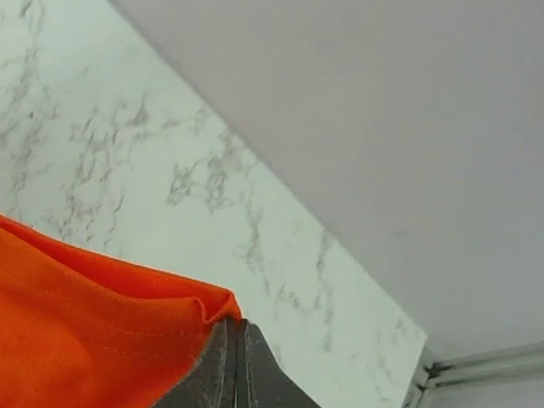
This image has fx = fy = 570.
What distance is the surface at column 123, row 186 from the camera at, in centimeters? 54.6 cm
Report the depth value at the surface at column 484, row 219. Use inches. 23.1 in
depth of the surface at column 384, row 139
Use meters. 0.582 m
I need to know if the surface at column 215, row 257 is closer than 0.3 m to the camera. No
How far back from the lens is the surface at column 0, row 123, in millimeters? 496 mm
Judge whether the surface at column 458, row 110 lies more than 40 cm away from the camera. Yes
